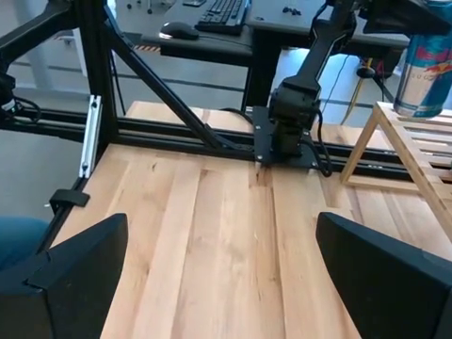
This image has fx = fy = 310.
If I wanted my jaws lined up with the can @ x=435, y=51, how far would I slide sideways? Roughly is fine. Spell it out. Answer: Twenty-six centimetres right
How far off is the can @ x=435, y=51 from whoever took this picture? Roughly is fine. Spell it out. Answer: Thirty-four centimetres
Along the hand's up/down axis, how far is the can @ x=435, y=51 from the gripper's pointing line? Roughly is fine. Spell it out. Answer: Six centimetres up
